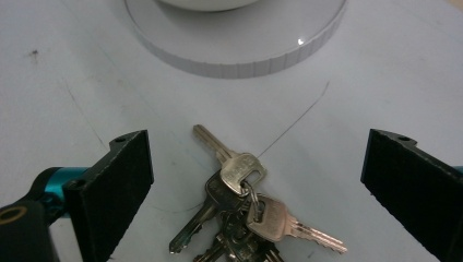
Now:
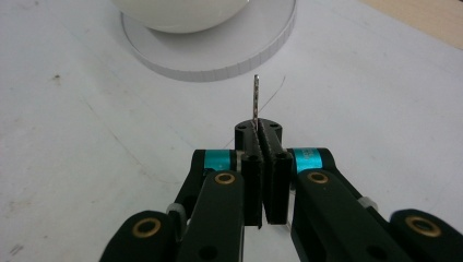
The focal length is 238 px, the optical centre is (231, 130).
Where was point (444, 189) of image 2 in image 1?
out of view
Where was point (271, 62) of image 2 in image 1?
[311, 62]
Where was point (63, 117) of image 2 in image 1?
[37, 106]
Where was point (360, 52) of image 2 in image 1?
[430, 60]
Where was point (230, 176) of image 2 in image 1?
on the gripper
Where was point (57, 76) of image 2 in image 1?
[35, 52]
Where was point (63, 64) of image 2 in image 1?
[45, 38]
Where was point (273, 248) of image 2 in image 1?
out of view
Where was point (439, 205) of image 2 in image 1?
out of view
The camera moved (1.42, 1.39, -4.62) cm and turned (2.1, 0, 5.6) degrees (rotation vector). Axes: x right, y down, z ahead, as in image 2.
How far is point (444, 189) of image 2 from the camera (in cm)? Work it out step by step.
Match in image 1: out of view, so can't triangulate
Estimated depth ≈ 15.6 cm
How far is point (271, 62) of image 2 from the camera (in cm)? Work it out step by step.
Match in image 1: (311, 62)
Lens distortion: small
Without the rotation = (311, 62) rotated by (-2.1, 0, -5.6) degrees = (304, 64)
Disparity in x = 304 − 271 = 33 px
Pixels from centre = 304 − 231 = 73 px
Depth = (focal length × move right − pixels from centre × move ahead) ÷ disparity = (238 × 1.42 − 73 × (-4.62)) ÷ 33 = (337.96 − (-337.26)) ÷ 33 = 675.22 ÷ 33 = 20.5 cm
